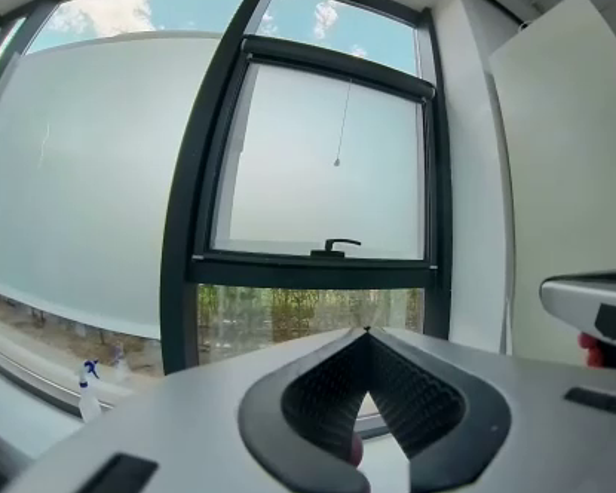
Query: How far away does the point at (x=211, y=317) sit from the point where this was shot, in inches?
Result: roughly 30.6 in
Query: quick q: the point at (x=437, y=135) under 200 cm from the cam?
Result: yes
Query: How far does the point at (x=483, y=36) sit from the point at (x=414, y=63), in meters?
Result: roughly 0.400 m
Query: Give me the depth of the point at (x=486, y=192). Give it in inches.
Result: roughly 22.1 in
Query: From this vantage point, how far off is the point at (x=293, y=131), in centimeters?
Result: roughly 79.3 cm
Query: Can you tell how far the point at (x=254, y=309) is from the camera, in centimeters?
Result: roughly 79.8 cm
